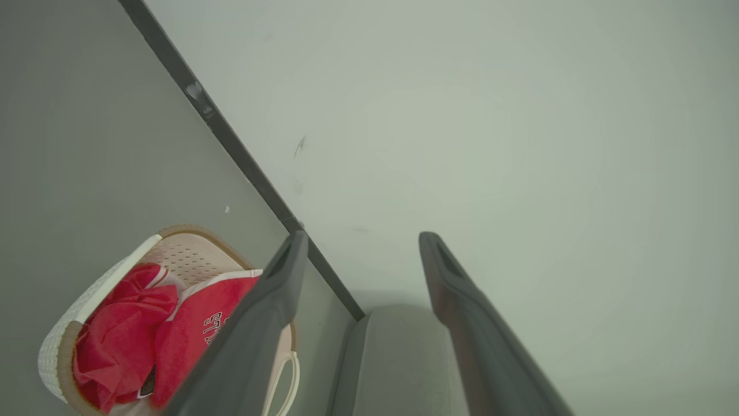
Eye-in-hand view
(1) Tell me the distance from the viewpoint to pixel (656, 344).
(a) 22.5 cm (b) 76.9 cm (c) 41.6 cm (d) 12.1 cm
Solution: b
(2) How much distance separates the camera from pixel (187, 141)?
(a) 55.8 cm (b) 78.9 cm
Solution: a
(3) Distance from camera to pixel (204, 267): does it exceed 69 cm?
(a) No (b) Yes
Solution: a
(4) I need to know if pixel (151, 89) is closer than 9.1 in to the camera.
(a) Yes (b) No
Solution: b
